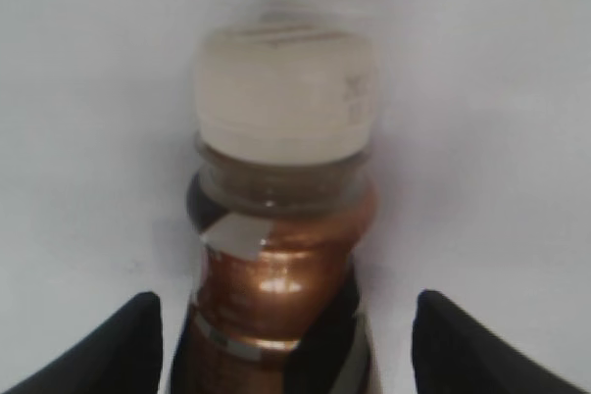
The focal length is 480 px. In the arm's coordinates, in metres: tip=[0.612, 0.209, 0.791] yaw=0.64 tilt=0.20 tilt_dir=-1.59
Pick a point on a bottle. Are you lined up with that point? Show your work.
Bottle: pixel (278, 274)
Spot straight below the gripper: (287, 326)
Gap right in the picture ≈ 0.001 m
Gap up in the picture ≈ 0.034 m
Picture right, in the arm's axes = (cos(yaw), sin(yaw)) = (cos(0.64), sin(0.64)) = (0.802, 0.597)
Picture up, in the arm's axes = (-sin(yaw), cos(yaw)) = (-0.597, 0.802)
Move = gap right × picture right + gap up × picture up = 0.001 × (0.802, 0.597) + 0.034 × (-0.597, 0.802) = (-0.019, 0.028) m
New position = tip + move = (0.612, 0.209) + (-0.019, 0.028) = (0.593, 0.237) m
Length of the move = √((-0.019)² + 0.028²) = 0.034 m
Lined up (within 0.02 m)? 0.034 ≥ 0.02, so no
